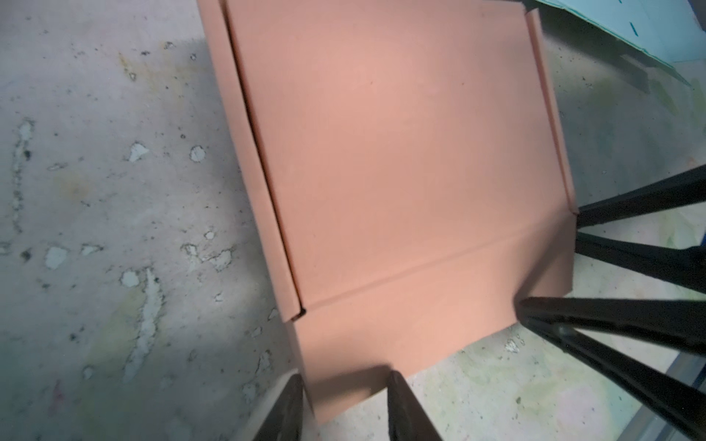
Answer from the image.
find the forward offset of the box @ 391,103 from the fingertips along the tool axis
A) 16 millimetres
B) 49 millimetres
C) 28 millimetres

B) 49 millimetres

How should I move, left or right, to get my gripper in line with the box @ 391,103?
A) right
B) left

A) right

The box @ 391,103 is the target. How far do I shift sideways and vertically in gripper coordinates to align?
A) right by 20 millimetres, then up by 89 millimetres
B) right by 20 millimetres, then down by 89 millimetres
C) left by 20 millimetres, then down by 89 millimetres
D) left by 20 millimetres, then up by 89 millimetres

A) right by 20 millimetres, then up by 89 millimetres

